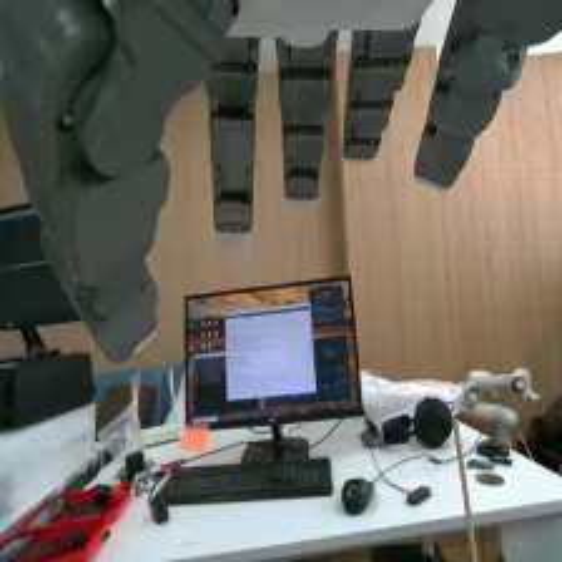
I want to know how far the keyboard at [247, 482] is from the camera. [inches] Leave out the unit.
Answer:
33.6
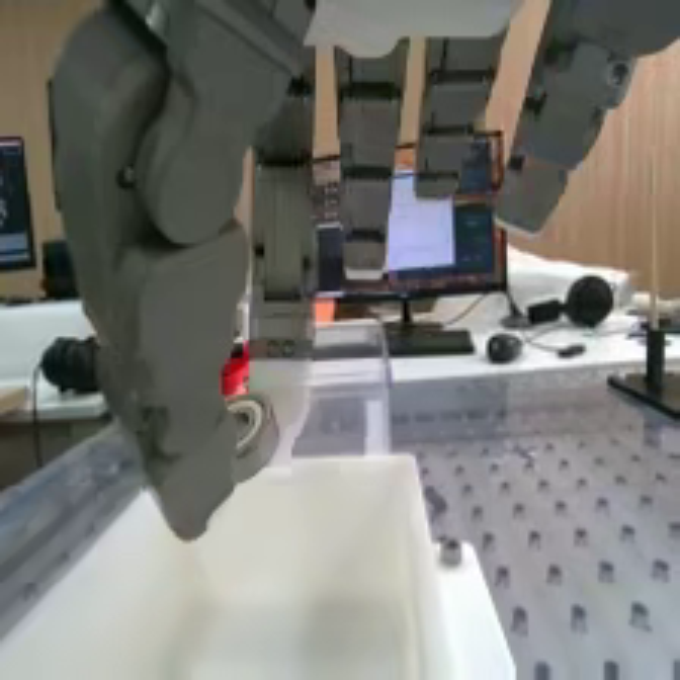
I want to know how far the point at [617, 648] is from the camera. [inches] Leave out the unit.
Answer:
6.2
